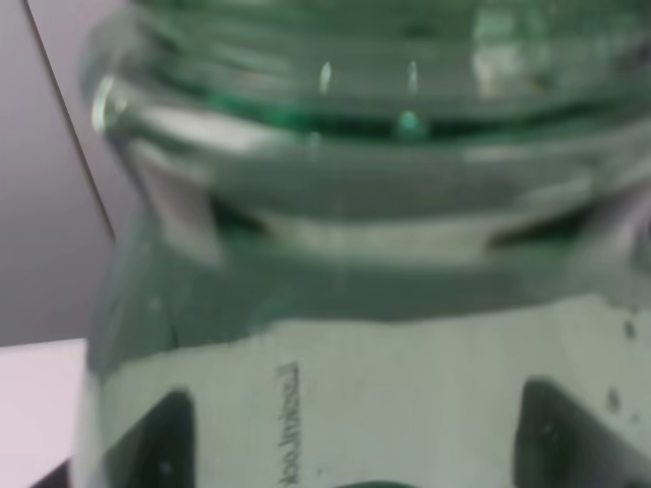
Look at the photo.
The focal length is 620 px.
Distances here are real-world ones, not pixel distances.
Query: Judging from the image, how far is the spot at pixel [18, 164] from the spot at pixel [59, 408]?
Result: 18.8 centimeters
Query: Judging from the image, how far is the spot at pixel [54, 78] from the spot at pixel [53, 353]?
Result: 16.4 centimeters
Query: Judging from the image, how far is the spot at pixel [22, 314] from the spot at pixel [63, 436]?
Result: 23.7 centimeters
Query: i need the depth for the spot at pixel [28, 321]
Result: The spot at pixel [28, 321] sits about 47.5 centimeters away.
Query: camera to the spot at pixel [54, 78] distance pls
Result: Looks like 36.8 centimeters.
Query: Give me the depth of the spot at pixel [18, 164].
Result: Roughly 39.9 centimeters from the viewpoint.
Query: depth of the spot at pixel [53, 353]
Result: The camera is 30.8 centimeters from the spot at pixel [53, 353].
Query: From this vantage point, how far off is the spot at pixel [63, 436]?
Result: Around 26.7 centimeters.
